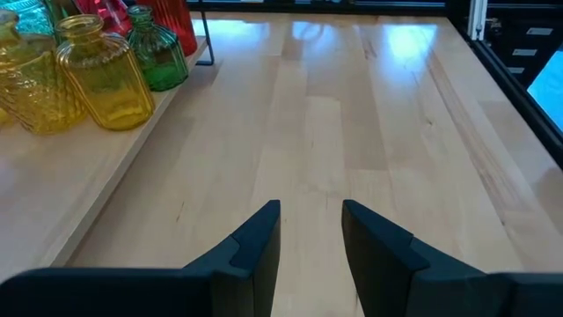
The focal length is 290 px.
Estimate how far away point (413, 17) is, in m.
0.580
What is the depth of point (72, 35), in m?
0.230
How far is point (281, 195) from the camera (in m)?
0.287
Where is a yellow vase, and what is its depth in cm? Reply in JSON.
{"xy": [97, 60], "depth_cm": 23.9}
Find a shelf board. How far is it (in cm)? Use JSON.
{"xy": [63, 168], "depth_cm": 25.5}
